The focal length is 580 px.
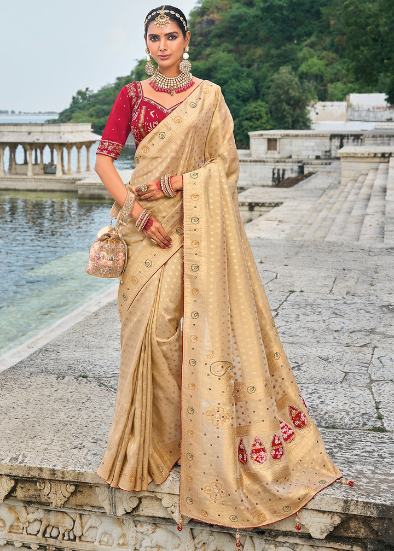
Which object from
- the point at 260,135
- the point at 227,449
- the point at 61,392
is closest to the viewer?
the point at 227,449

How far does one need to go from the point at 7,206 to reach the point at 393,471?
19.7 metres

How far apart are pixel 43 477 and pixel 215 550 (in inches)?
25.6

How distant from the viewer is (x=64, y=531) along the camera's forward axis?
214cm

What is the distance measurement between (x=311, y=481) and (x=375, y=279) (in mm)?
3328

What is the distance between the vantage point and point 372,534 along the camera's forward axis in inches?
74.1

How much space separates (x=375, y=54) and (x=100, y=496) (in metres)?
19.3

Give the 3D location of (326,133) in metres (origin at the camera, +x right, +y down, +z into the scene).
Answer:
(4.55, -5.01, 20.45)

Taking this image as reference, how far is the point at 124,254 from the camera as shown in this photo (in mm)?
1941

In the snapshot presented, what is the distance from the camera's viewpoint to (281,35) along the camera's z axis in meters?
44.7

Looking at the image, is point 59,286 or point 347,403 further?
point 59,286

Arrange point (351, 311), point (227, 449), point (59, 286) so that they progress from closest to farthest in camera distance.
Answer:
point (227, 449) < point (351, 311) < point (59, 286)

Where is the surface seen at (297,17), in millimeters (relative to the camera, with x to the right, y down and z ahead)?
(7589, -19500, 43969)

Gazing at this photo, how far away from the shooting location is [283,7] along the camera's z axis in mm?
43781

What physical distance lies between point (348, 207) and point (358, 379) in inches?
268

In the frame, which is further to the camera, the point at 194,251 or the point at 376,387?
the point at 376,387

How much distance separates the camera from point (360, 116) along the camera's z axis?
34438mm

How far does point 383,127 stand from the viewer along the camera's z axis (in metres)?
27.0

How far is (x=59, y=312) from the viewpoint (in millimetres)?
7469

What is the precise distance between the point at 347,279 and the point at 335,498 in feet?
11.0

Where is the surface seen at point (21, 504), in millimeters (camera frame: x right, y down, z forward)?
(-650, 848, 2148)

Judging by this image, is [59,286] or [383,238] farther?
[59,286]

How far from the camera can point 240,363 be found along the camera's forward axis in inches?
72.9
